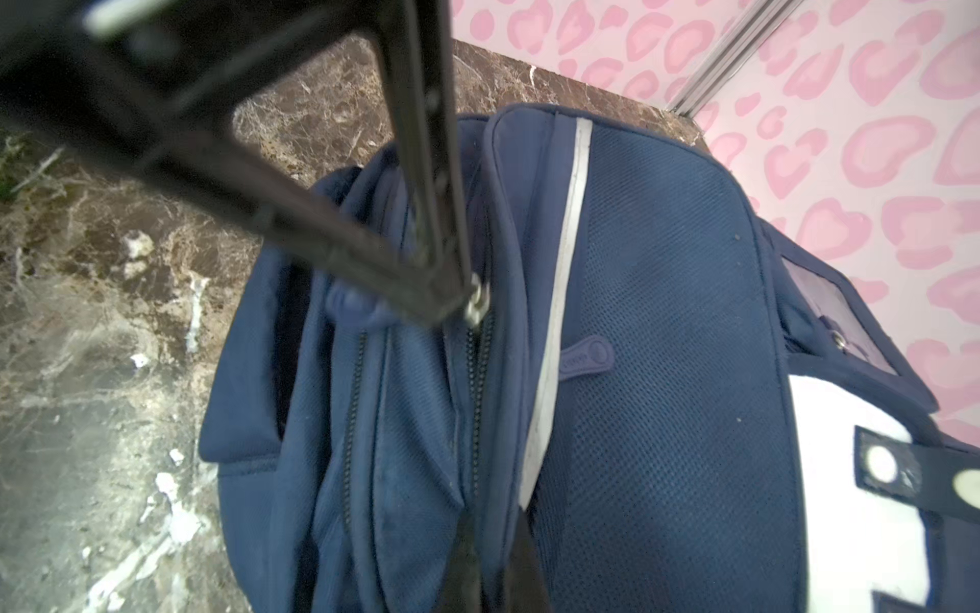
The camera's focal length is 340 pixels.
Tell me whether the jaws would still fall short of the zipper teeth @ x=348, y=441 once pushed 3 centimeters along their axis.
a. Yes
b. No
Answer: b
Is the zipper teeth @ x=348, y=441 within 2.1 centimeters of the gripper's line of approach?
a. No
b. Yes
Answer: a
